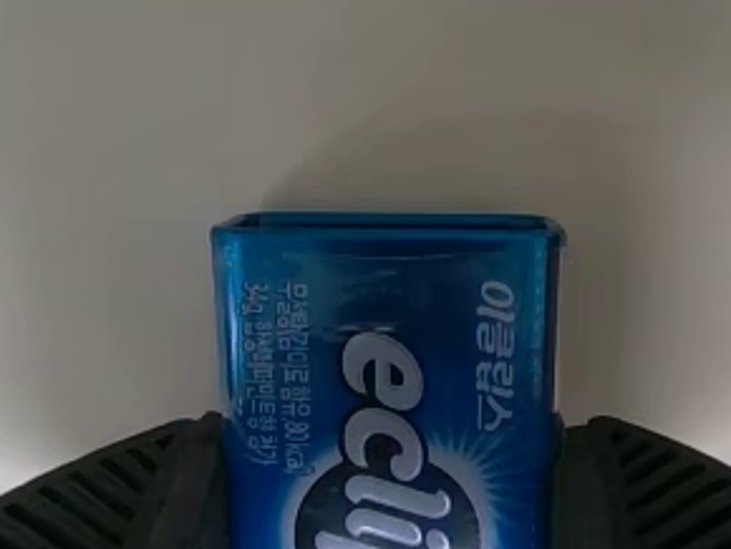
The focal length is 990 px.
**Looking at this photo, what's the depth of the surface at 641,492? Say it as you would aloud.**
Ten centimetres

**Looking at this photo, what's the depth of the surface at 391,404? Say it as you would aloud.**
Eleven centimetres

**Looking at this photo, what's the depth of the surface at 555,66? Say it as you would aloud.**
Thirteen centimetres

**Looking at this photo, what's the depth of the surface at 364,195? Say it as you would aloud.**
Thirteen centimetres

